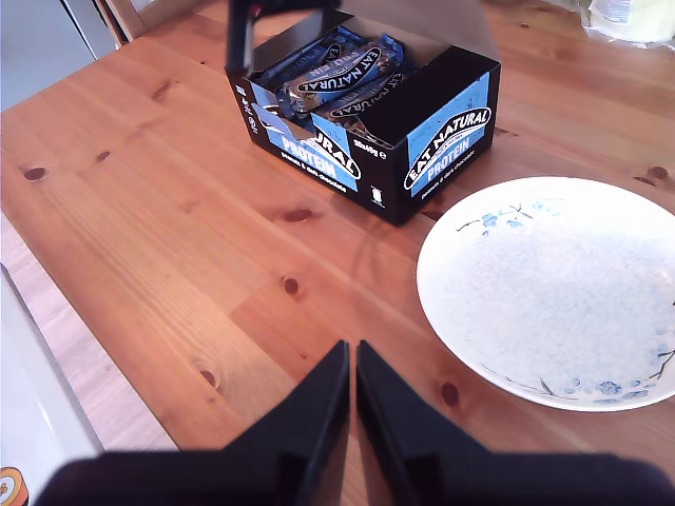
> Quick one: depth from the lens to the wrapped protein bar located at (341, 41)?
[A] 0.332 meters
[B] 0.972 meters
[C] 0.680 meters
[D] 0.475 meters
D
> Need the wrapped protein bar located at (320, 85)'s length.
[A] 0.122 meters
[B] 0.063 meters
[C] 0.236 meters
A
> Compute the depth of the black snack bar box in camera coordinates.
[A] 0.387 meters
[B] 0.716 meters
A
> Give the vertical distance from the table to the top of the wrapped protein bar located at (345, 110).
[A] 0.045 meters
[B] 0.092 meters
B
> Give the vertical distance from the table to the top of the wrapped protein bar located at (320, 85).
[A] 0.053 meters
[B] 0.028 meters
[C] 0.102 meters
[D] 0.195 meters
C
